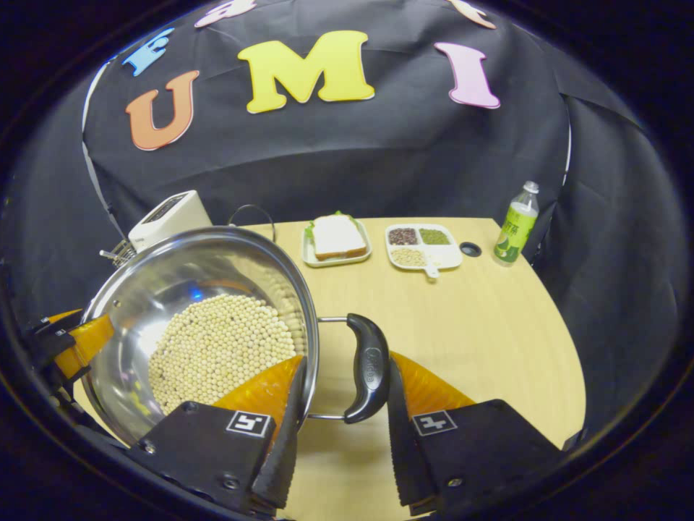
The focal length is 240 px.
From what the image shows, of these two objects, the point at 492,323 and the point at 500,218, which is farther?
the point at 500,218

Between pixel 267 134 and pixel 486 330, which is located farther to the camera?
pixel 267 134

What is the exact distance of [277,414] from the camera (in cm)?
7.2

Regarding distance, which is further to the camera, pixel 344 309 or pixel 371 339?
pixel 344 309

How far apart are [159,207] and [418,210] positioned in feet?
2.530

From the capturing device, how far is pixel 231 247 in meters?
0.213

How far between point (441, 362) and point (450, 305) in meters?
0.126

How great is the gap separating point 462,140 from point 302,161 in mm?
485

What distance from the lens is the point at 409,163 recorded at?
2.022ft

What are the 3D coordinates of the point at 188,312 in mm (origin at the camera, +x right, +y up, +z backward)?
(-183, -67, -217)

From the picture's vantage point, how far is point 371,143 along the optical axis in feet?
1.893

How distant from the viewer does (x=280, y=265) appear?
0.608ft

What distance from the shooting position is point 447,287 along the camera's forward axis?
1.367 feet

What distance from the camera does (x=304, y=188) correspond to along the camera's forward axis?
667mm

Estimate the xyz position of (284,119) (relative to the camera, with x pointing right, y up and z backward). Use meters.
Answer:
(-0.169, 0.444, -0.517)

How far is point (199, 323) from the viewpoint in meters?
0.208

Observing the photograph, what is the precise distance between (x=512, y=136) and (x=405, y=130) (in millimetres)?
379

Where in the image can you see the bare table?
(490, 340)
